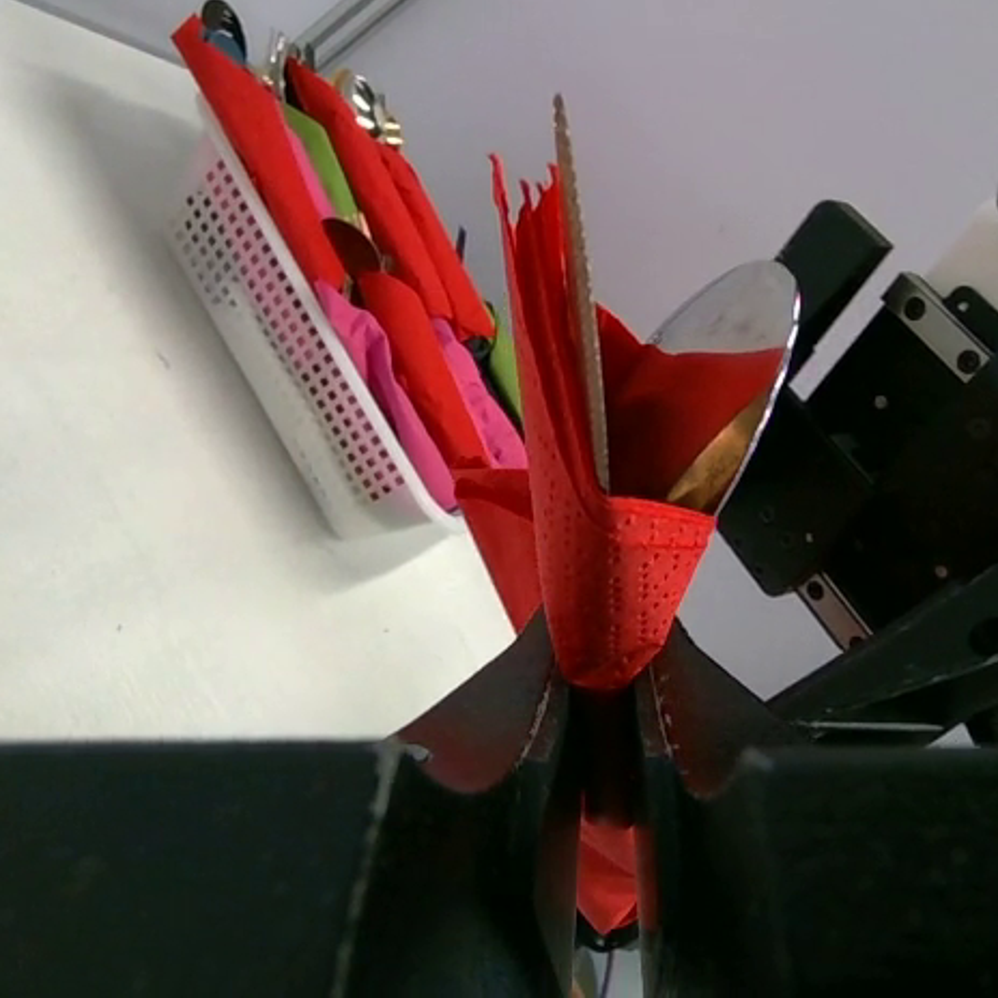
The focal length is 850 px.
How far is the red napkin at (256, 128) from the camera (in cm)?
54.8
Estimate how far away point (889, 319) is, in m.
0.231
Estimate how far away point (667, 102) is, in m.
0.792
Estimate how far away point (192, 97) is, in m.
0.727
